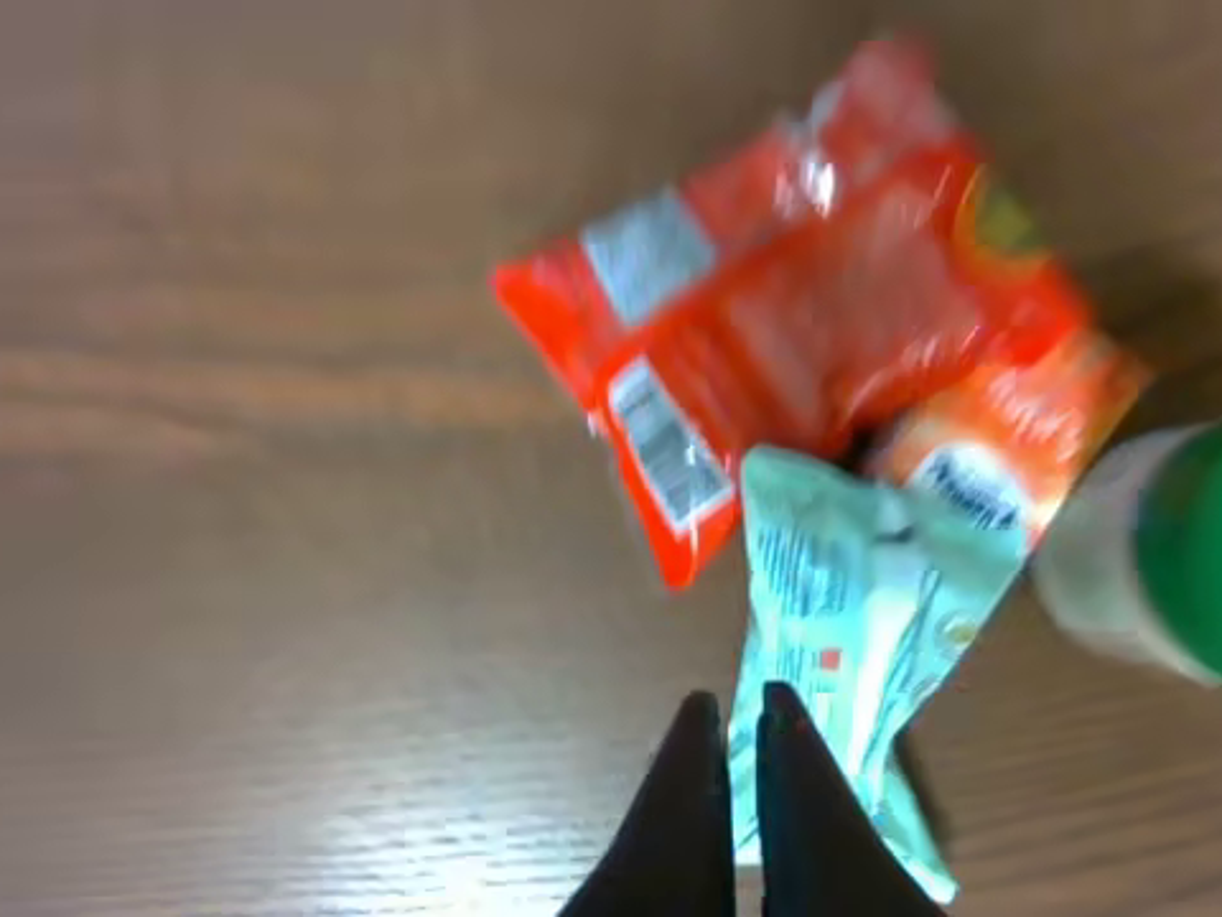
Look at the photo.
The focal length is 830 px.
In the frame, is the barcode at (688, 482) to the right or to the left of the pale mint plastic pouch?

left

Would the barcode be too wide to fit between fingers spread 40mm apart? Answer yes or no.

no

